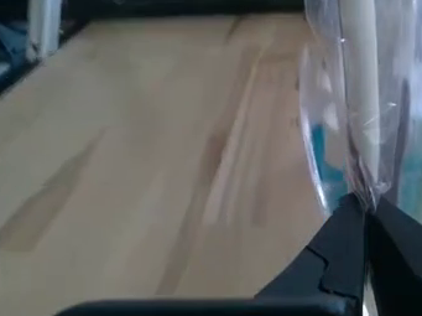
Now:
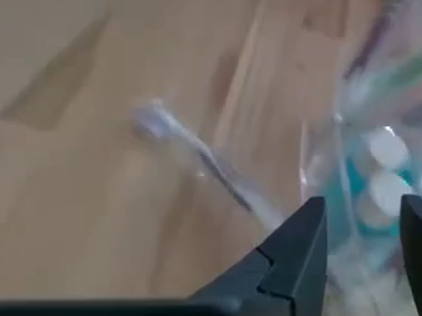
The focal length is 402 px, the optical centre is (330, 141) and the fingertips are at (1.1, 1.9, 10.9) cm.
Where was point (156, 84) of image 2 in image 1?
[141, 183]
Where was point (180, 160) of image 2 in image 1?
[168, 240]
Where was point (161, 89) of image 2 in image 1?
[146, 186]
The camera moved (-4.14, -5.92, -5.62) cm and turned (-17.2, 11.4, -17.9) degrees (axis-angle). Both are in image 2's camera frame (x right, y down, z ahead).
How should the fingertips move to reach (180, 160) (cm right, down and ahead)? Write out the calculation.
Same point in image 1: (168, 240)
Lens distortion: small
Without the rotation = (168, 240) rotated by (17.2, -11.4, 17.9) degrees = (62, 50)
Parallax in x = 62 - 180 = -118 px
Pixels from centre = 62 - 330 = -268 px
Depth = (focal length * move right - pixels from centre * move ahead) / parallax = (402 * (-4.14) - (-268) * (-5.62)) / (-118) = (-1664.28 - 1506.16) / (-118) = -3170.44 / (-118) = 26.9 cm
Right of the camera = (x - centre x) * depth / focal length = (180 - 330) * 26.9 / 402 = -10.0 cm
Down from the camera = (y - centre y) * depth / focal length = (160 - 141) * 26.9 / 402 = 1.3 cm
From the fingertips = (right, down, depth) - fingertips = (-10.0, 1.3, 26.9) - (1.1, 1.9, 10.9) = (-11.1, -0.6, 16.0) cm
Would closing now pinch that exact spot? no
